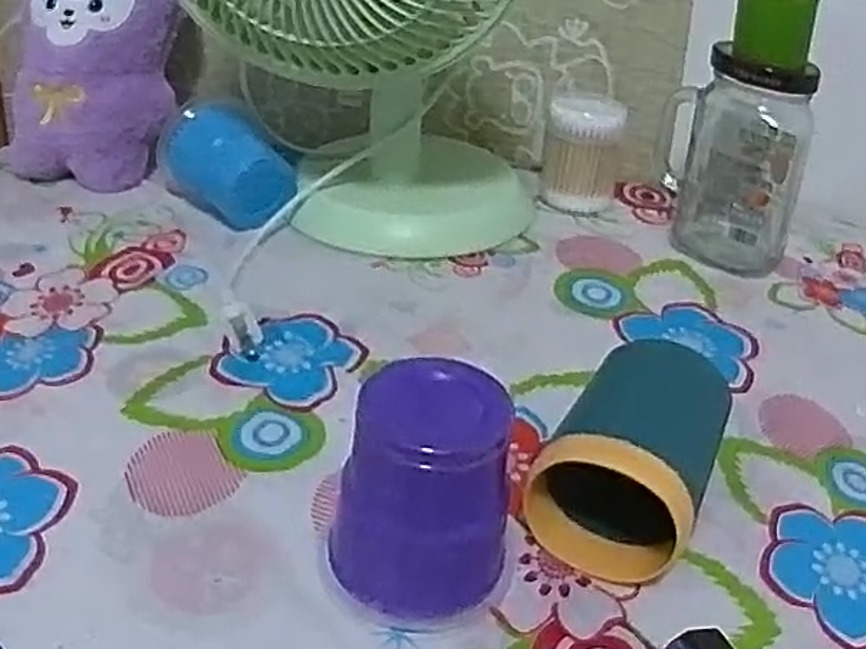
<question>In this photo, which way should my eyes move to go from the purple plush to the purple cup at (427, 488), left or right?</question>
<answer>right</answer>
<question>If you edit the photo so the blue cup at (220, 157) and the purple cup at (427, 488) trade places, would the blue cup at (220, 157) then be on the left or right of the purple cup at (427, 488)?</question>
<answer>right</answer>
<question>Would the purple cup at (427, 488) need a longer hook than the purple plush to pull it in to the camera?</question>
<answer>no</answer>
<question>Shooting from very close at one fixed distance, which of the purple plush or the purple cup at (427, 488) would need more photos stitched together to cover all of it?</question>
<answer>the purple plush</answer>
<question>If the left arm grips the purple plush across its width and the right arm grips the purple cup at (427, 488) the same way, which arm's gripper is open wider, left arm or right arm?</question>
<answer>left arm</answer>
